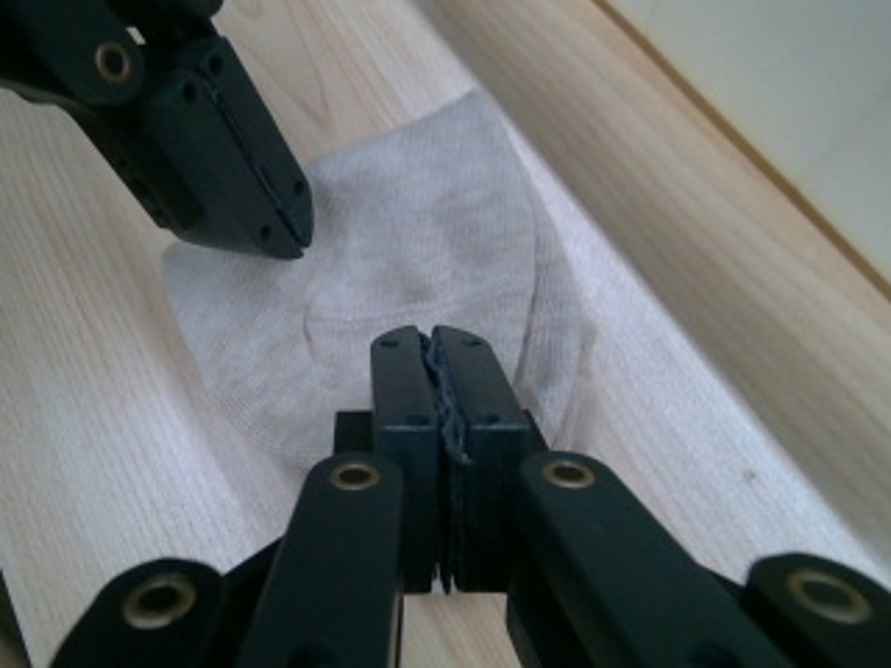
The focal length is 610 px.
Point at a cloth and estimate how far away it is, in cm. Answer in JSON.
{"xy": [435, 251], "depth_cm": 13.2}
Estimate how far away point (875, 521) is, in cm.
12.8
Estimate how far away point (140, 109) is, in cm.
8.6
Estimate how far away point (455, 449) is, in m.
0.064
